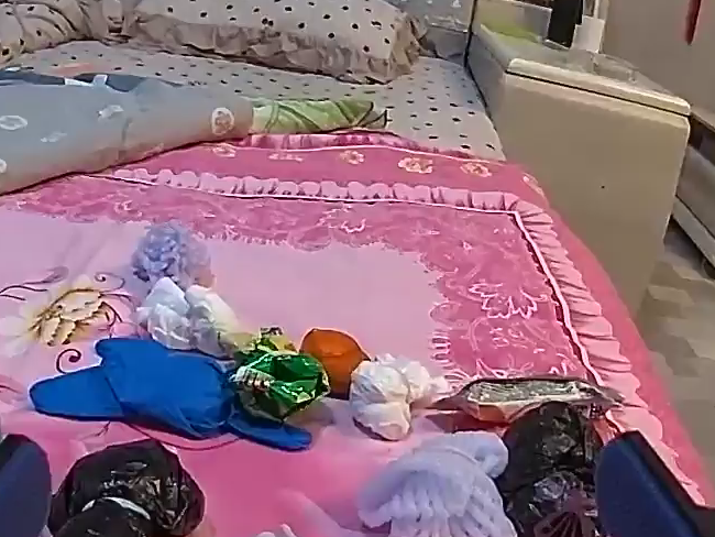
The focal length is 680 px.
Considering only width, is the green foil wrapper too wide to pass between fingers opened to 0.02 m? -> Yes
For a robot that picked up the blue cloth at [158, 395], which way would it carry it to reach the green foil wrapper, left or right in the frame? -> right
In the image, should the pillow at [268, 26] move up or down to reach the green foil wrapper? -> down
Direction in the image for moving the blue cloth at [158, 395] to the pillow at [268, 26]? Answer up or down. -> up
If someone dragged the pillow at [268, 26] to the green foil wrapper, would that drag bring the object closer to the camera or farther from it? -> closer
